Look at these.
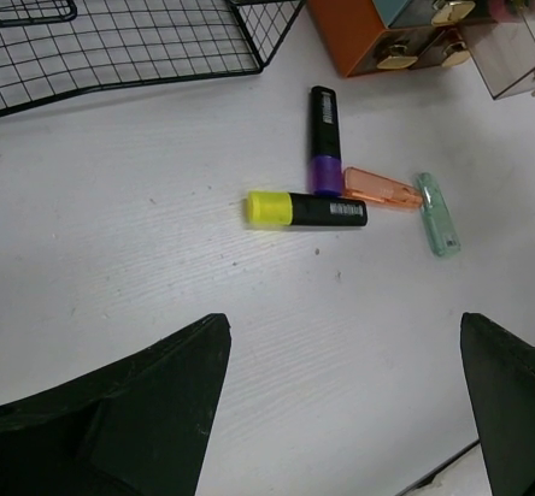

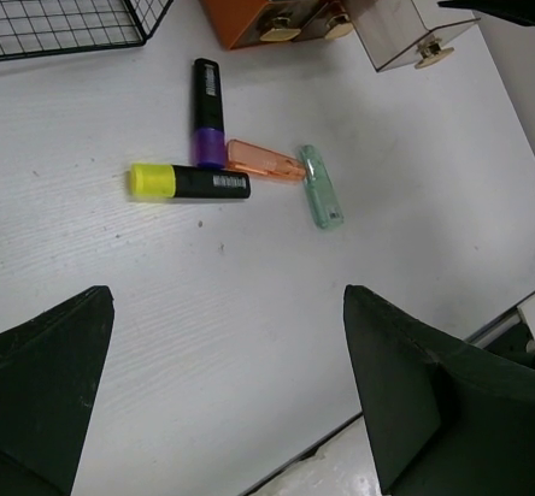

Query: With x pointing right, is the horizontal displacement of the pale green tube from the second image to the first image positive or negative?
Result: Positive.
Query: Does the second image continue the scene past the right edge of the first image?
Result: Yes.
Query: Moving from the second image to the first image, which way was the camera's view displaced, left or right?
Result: Left.
